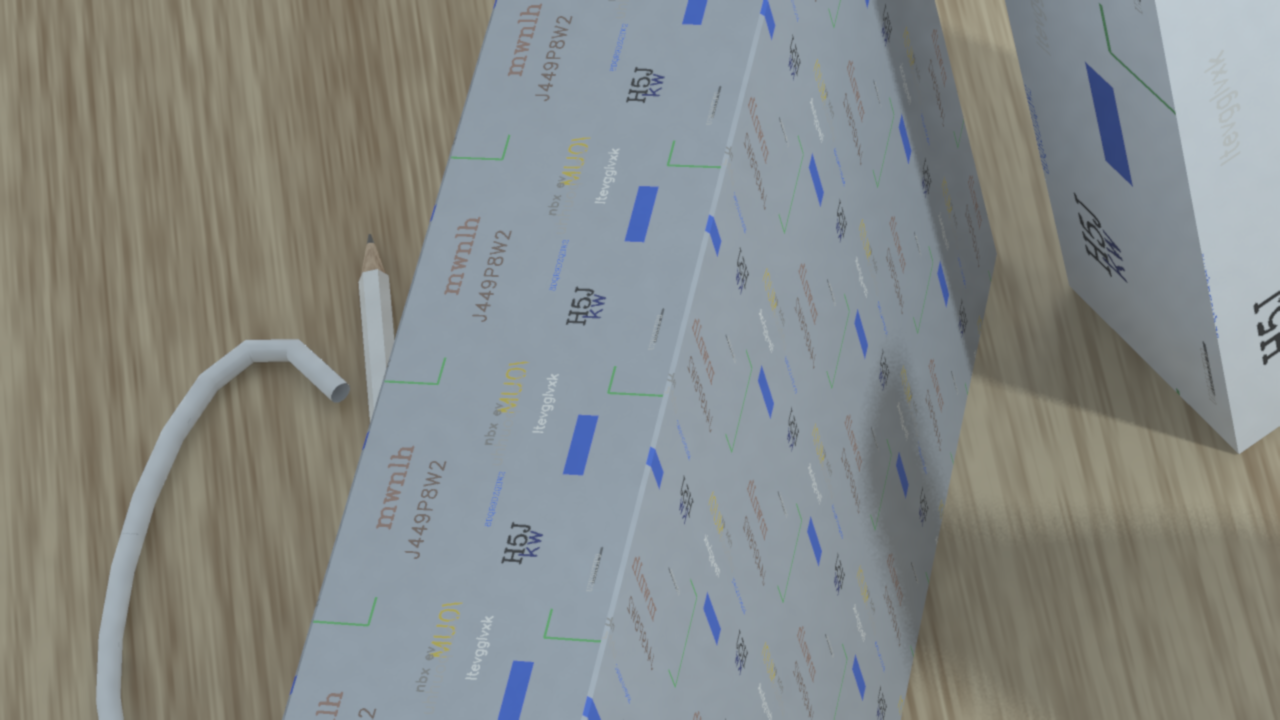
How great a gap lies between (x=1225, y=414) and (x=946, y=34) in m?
0.157

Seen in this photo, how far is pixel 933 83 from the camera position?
3.410ft

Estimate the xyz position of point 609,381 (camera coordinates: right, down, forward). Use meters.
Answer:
(-0.006, 0.004, 0.848)

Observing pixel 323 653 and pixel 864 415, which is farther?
pixel 864 415

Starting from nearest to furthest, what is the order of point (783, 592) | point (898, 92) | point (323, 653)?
point (323, 653)
point (783, 592)
point (898, 92)

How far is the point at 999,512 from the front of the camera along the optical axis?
1068mm

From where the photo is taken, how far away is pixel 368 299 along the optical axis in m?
1.140

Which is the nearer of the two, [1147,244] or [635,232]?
[635,232]

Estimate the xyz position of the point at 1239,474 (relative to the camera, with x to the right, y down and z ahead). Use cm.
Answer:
(14.3, 2.7, 106.0)

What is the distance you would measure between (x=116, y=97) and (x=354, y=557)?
40.0cm

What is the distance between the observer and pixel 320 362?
1.134 m

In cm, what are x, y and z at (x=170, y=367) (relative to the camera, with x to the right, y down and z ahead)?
(-12.2, 0.2, 115.0)

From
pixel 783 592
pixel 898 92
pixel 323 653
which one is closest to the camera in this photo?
pixel 323 653

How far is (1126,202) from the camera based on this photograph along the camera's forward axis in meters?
1.026

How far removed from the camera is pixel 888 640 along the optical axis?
40.27 inches

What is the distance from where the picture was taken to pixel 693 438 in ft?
2.828

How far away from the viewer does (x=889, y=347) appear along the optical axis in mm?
1011

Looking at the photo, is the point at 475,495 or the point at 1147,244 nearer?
the point at 475,495

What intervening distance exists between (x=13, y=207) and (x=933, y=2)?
0.950 ft

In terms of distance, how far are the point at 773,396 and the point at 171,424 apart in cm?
26.0

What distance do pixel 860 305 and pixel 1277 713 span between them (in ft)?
0.458

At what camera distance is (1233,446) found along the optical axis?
1062 mm

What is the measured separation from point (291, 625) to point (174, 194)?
14.9 centimetres
